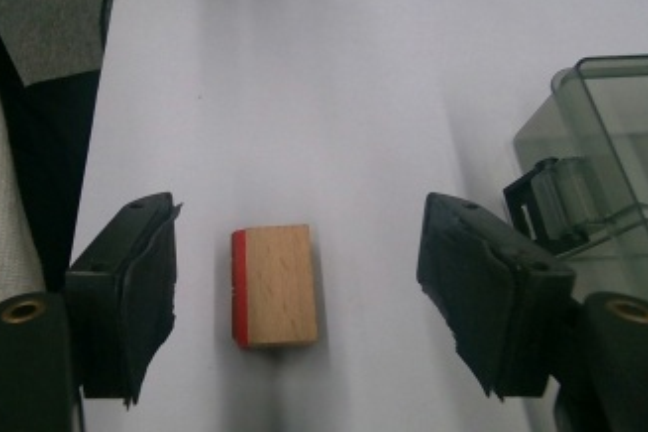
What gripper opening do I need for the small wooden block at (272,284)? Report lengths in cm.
My estimate is 2.4 cm.

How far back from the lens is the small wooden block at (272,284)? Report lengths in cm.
That's 13.0 cm.

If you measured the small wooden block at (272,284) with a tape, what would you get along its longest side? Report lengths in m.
I'd say 0.036 m.

